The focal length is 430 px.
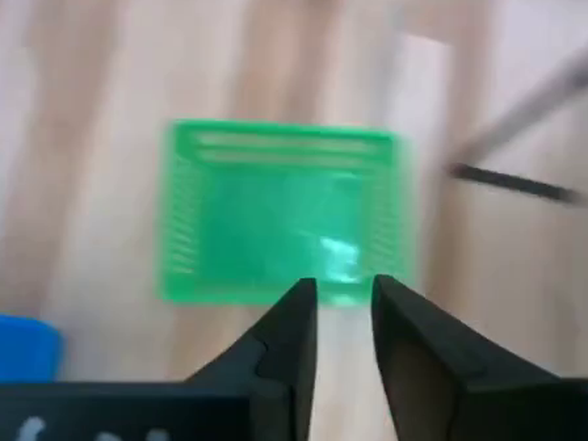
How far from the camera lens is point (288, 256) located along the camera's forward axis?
1.062ft

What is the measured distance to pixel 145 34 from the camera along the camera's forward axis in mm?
342

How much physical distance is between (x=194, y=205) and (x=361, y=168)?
13.1 cm

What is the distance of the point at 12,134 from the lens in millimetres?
315

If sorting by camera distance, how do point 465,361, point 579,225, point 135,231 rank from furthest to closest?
point 579,225, point 135,231, point 465,361

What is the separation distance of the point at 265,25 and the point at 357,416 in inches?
12.56

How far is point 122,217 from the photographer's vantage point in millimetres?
314

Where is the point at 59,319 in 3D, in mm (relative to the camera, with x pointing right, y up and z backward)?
(-162, -69, -295)

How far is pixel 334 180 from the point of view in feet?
1.109

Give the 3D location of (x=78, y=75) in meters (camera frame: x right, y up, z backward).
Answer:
(-0.166, 0.112, -0.329)

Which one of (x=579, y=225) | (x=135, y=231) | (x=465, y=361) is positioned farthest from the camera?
(x=579, y=225)

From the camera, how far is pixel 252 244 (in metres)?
0.322

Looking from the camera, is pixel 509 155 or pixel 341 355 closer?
pixel 341 355

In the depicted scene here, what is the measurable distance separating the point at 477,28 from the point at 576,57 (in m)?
0.102

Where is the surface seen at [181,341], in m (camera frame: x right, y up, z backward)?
(-0.080, -0.086, -0.303)

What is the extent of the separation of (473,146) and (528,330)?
159mm

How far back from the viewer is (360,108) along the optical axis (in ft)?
1.164

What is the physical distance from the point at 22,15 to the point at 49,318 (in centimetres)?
23.4

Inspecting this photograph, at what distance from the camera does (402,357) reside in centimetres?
7.4

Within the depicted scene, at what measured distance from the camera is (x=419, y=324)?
78 mm

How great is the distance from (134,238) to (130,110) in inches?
3.91

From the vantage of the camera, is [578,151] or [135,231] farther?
[578,151]

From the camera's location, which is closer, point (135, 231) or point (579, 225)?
point (135, 231)
